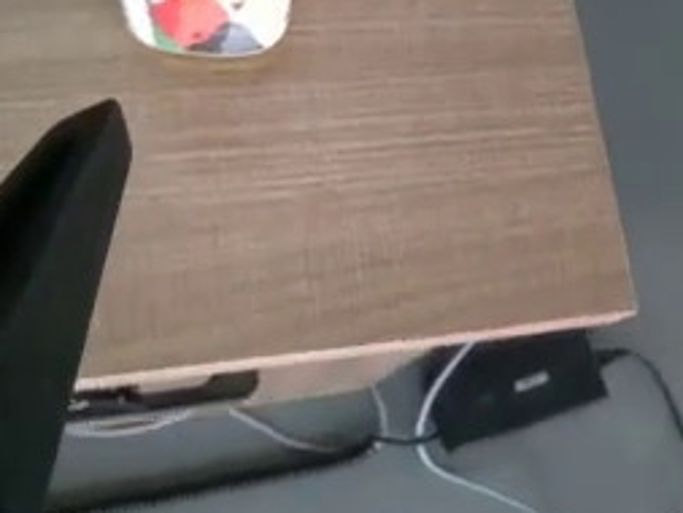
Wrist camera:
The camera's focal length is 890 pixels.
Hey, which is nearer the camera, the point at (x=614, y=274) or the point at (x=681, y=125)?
the point at (x=614, y=274)
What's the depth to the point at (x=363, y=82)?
35 centimeters
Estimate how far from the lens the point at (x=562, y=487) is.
110 centimeters
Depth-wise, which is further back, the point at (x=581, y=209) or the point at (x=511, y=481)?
the point at (x=511, y=481)
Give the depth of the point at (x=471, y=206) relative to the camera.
34 centimeters
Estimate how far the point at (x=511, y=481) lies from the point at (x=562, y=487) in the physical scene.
7 centimeters
